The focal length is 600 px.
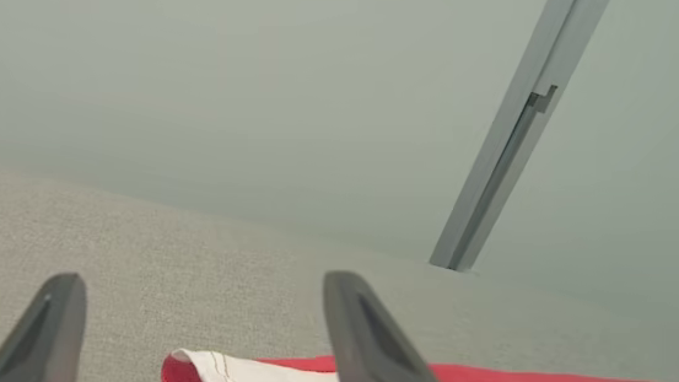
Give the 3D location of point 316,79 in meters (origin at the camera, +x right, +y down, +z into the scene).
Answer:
(-0.030, -0.131, 0.727)

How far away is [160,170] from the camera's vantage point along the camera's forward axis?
2.419 feet

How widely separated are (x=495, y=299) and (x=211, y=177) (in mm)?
401

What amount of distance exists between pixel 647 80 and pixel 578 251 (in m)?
0.23

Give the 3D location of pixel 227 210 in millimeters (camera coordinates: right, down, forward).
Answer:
(-144, 24, 766)

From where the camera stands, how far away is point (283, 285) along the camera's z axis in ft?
1.26

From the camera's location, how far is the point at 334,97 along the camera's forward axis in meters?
0.74

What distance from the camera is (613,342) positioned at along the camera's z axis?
1.556 ft

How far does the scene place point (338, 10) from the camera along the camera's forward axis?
2.305 ft

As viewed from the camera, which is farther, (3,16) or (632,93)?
(632,93)

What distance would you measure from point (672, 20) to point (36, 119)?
0.75m

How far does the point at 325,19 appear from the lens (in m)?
0.70

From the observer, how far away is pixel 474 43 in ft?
2.43

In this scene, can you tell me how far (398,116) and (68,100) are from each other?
1.306 ft

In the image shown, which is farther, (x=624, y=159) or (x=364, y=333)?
(x=624, y=159)

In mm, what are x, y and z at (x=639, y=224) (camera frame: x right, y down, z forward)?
(386, 46, 874)

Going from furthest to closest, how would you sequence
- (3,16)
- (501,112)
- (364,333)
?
(501,112), (3,16), (364,333)

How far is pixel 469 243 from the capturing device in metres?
0.86

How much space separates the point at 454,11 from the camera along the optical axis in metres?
0.72

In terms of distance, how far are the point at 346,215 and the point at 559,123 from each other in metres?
0.28

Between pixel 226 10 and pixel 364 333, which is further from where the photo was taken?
pixel 226 10

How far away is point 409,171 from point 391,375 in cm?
71.6

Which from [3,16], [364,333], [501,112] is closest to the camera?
[364,333]
